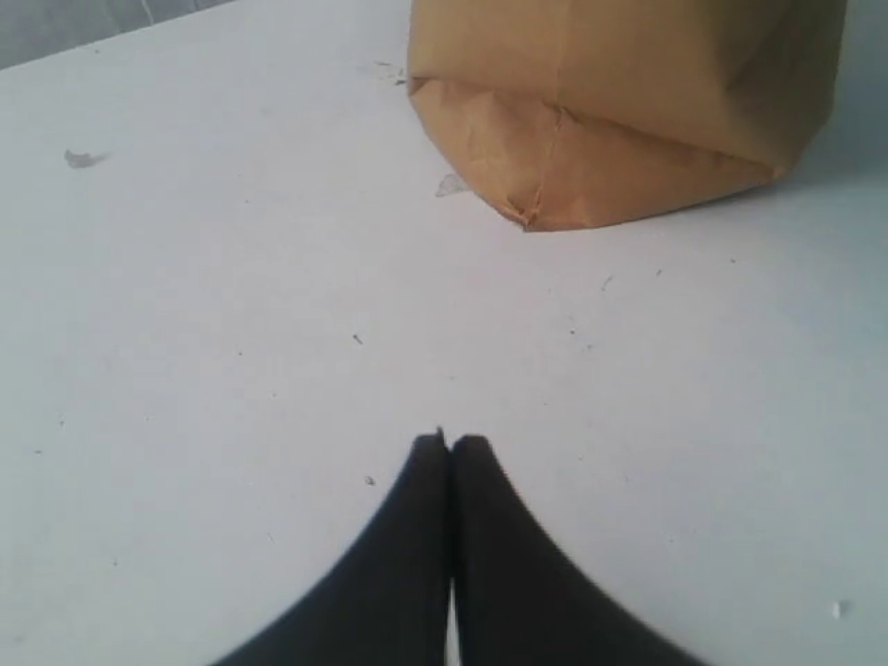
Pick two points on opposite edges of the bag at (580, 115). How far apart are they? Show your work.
Real size ≈ 20.2 cm
Opposite edges: (418, 115), (829, 115)
Size in pixels = 829 - 418 = 411 px
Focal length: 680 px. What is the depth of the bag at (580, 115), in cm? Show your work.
Distance = focal length * real size / size in pixels = 680 * 20.2 / 411 = 33.4 cm
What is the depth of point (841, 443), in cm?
25.2
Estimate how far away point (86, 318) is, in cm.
34.7
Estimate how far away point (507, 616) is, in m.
0.067
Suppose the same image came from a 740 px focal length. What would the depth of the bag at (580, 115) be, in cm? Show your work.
Distance = focal length * real size / size in pixels = 740 * 20.2 / 411 = 36.4 cm
